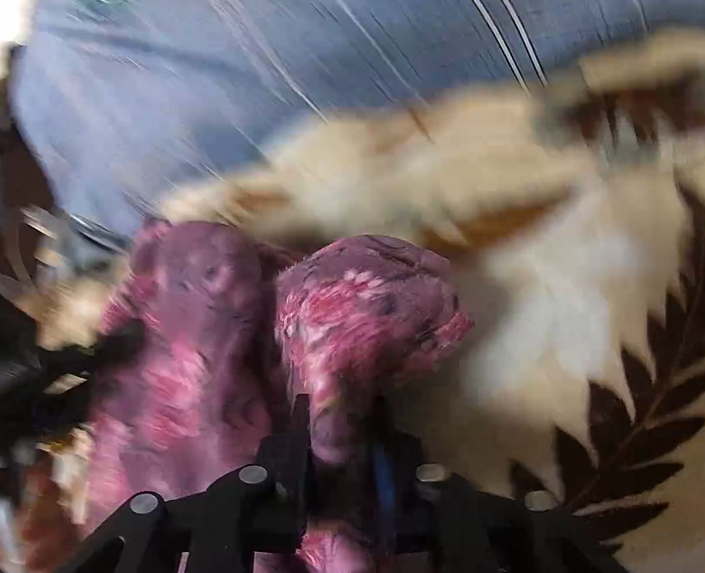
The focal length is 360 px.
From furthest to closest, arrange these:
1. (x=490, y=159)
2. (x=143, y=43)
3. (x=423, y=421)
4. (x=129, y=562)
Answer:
(x=143, y=43) > (x=490, y=159) > (x=423, y=421) > (x=129, y=562)

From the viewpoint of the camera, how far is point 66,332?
0.420m

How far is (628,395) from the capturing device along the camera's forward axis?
0.294ft

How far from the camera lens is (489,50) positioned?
157 millimetres

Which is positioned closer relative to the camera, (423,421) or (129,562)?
(129,562)

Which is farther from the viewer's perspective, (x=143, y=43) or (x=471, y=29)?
(x=143, y=43)

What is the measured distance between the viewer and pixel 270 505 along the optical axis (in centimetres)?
7.1

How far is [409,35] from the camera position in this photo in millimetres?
171

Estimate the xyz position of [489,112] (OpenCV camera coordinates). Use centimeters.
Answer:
(7.0, -8.9, 16.0)

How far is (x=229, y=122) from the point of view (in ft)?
0.888

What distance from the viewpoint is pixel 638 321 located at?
9.7 cm

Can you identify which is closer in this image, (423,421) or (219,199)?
(423,421)

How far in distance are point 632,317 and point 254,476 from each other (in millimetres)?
130

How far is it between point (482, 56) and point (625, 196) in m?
0.107

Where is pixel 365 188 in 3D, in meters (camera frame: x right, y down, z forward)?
(0.008, -0.056, 0.202)

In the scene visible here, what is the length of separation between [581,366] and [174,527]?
0.130 m

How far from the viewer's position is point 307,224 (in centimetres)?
22.3

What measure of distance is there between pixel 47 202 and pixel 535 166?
2.656 feet

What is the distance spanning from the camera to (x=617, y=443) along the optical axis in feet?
0.278

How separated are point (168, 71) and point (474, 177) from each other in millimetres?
273

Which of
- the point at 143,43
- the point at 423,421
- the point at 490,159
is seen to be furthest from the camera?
the point at 143,43

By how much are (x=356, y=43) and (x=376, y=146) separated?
70 millimetres

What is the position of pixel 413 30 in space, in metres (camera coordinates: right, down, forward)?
(0.037, -0.147, 0.167)
